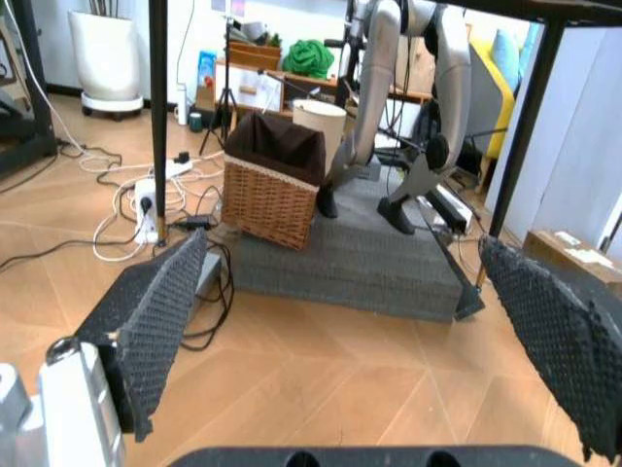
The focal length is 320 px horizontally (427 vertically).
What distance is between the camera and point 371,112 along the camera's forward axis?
1.016 metres

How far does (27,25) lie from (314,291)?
61.56 inches

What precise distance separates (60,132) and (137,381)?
236.0 cm

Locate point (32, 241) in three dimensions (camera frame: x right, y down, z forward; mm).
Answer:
(-965, 22, 1079)

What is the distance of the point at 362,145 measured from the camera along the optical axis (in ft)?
3.466

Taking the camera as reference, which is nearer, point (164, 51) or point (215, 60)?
point (164, 51)

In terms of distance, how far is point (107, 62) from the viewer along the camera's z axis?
2.061m

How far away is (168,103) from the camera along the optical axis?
255.0cm

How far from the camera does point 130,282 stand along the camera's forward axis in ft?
0.291

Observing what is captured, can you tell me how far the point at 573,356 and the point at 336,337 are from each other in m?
0.906

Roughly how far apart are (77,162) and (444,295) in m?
1.787

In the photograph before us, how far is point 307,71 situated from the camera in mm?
2225

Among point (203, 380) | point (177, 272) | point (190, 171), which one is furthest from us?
point (190, 171)

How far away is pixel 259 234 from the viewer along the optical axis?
1054 millimetres

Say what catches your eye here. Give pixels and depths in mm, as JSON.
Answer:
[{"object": "grey mat", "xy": [360, 264], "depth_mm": 1056}, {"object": "wicker basket", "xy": [273, 190], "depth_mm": 994}]

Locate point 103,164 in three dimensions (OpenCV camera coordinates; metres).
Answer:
(-1.081, -0.270, 1.632)

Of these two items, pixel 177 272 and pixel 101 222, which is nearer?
pixel 177 272

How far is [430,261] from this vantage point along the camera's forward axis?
113.8 centimetres
